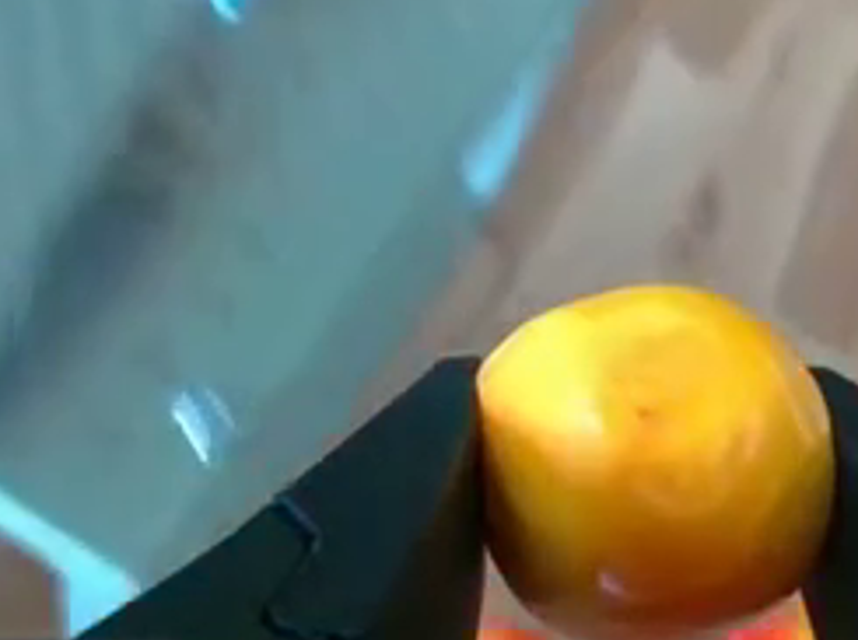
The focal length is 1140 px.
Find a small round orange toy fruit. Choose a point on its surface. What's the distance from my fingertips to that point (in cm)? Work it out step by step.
Where the fingertips would meet: pixel (630, 431), depth: about 11.0 cm
Small round orange toy fruit: pixel (653, 417), depth: about 8.4 cm
Forward = object depth - fingertip depth = 8.4 - 11.0 = -2.6 cm
Right of the fingertips: about -0.1 cm
Down from the fingertips: about -0.5 cm
Distance = sqrt(forward^2 + right^2 + down^2) = sqrt((-2.6)^2 + (-0.1)^2 + (-0.5)^2) = 2.6 cm
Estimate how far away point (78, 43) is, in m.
0.231
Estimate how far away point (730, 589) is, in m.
0.084
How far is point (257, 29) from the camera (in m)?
0.248
